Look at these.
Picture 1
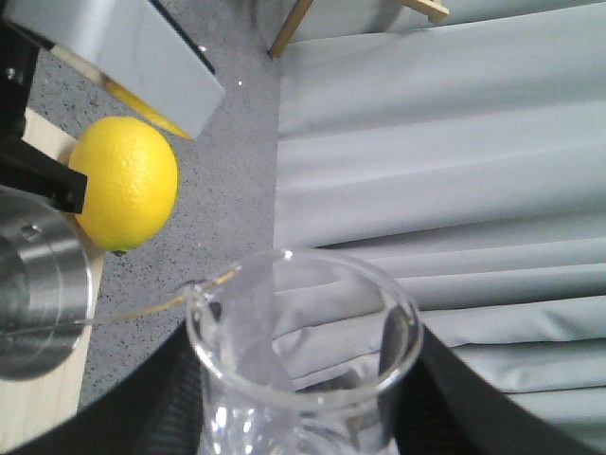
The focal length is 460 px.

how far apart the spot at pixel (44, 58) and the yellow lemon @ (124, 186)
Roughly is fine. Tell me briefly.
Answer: It's about 12 cm.
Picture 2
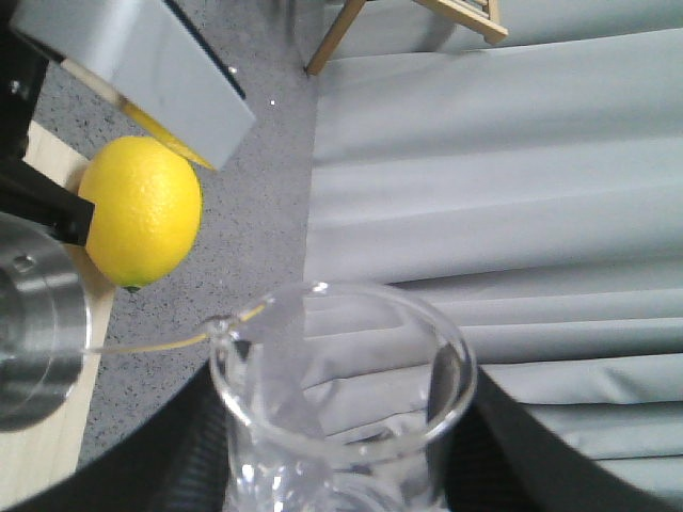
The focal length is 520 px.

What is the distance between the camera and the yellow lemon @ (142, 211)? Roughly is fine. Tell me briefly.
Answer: Depth: 27 cm.
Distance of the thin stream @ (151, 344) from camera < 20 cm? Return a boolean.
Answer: False
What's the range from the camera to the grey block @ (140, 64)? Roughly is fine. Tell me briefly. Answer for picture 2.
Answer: 10 cm from the camera.
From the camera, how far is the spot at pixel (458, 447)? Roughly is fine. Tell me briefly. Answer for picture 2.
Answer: The camera is 10 cm from the spot at pixel (458, 447).
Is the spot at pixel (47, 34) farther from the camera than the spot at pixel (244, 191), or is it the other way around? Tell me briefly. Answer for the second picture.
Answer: That's the spot at pixel (244, 191).
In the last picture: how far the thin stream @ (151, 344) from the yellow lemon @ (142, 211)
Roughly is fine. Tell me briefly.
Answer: Roughly 15 cm in a straight line.
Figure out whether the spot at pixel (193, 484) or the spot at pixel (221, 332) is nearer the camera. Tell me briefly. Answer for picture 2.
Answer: The spot at pixel (193, 484), it seems.
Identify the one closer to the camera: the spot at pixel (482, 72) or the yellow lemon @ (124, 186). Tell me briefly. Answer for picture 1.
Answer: The yellow lemon @ (124, 186) is closer.
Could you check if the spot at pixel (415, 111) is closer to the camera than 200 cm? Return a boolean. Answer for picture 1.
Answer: True
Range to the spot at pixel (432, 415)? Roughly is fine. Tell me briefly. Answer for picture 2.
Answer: That's 10 cm.
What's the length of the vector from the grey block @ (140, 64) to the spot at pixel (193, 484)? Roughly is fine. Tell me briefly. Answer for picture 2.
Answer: Roughly 8 cm.
